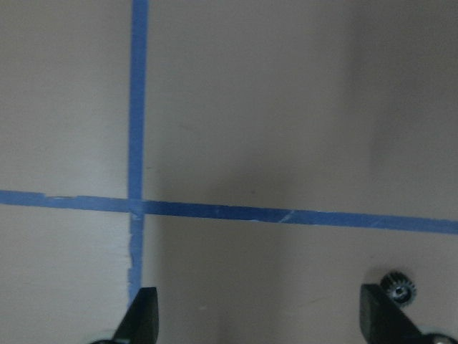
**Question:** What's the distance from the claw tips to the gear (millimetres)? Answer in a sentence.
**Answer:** Measured at the fingertips, my distance to the gear is 113 millimetres.

